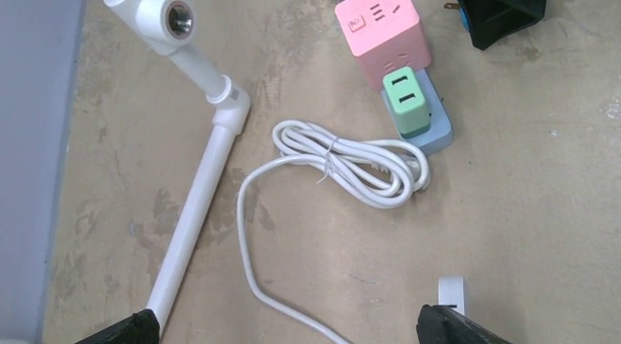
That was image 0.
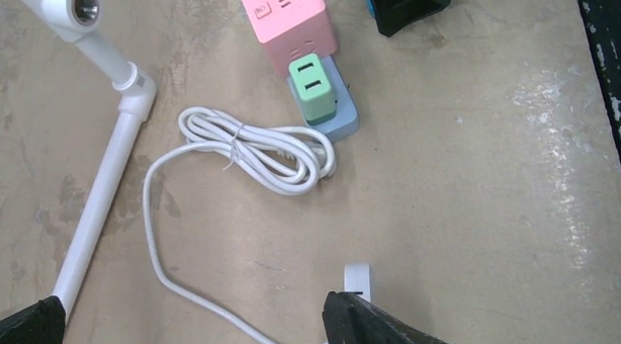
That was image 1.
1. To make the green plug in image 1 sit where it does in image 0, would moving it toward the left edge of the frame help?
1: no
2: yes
1
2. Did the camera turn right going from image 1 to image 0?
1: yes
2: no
2
